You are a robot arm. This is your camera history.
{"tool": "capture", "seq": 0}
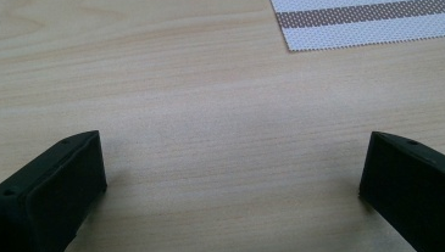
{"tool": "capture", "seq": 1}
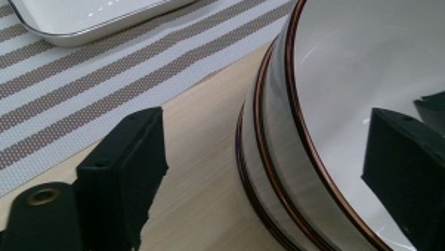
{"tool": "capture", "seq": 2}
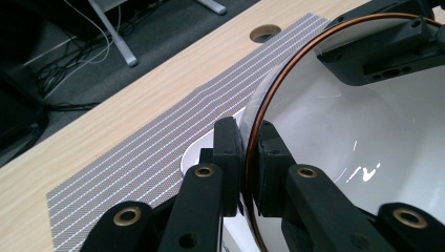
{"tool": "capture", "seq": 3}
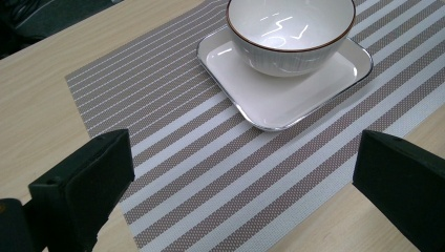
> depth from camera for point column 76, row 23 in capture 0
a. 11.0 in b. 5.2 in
b.
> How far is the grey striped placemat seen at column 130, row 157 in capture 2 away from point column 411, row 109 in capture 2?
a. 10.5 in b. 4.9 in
a.
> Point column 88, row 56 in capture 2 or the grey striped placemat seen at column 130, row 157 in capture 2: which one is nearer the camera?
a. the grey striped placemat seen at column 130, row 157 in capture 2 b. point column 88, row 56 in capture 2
a.
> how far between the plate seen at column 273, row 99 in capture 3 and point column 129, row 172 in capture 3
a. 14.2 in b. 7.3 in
b.
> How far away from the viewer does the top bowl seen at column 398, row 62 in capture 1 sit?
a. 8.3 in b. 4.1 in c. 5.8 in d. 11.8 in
c.
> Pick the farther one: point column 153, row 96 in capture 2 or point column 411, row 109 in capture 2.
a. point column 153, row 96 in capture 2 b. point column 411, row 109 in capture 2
a.
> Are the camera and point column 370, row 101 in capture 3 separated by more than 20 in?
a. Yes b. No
b.
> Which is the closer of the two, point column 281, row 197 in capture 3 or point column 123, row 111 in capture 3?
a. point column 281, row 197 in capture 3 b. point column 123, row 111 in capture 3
a.
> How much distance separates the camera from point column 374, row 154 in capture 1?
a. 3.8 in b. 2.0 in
a.
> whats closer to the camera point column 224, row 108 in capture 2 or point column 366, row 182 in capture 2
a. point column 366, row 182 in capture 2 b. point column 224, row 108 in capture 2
a.
